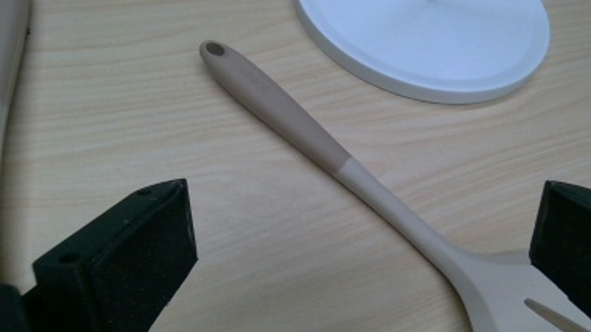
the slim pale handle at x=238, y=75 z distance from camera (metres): 0.202
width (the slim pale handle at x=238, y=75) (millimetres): 21
